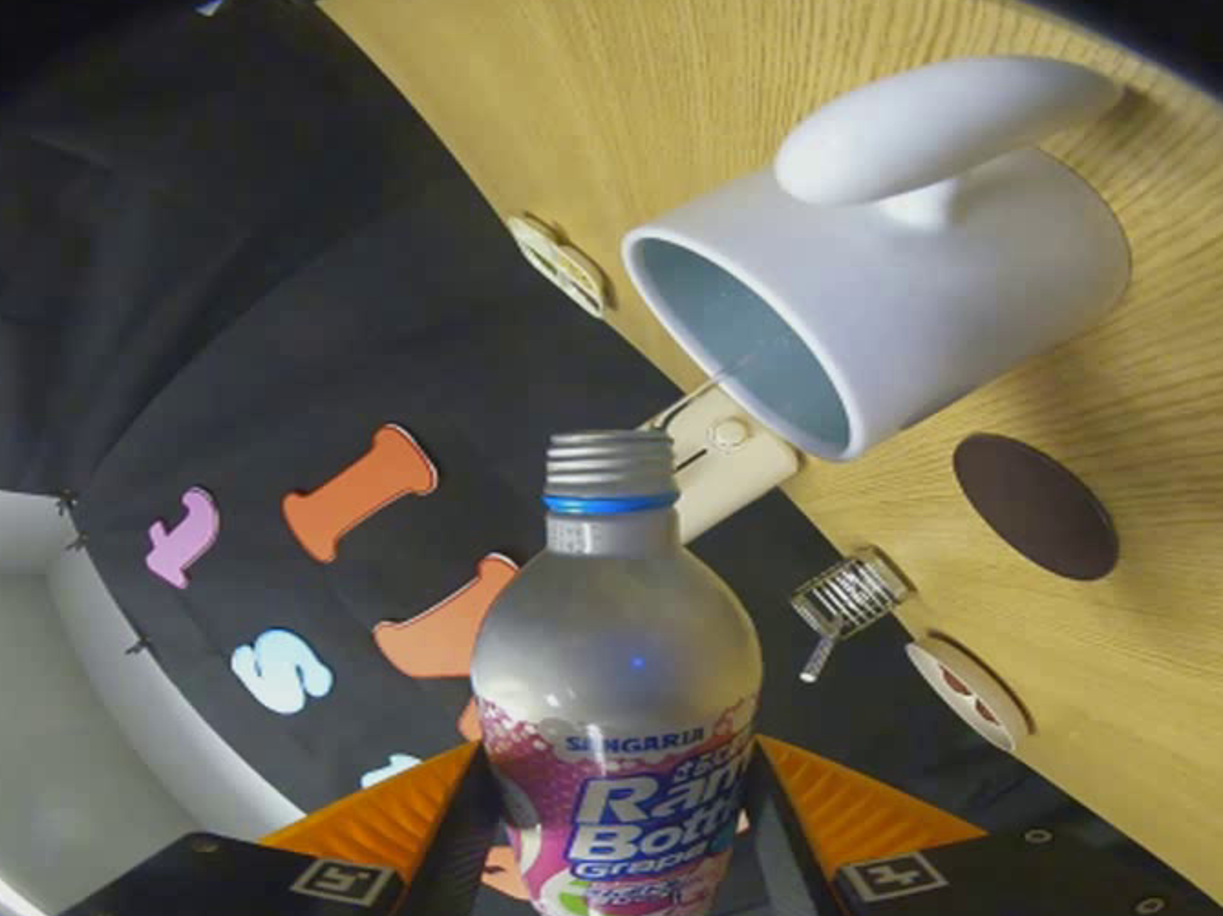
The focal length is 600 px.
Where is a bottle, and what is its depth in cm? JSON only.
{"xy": [615, 646], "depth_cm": 10.3}
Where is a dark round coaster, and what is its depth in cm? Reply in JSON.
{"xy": [1020, 490], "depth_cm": 17.3}
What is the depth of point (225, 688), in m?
0.953
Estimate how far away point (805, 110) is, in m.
0.112
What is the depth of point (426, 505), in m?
0.851
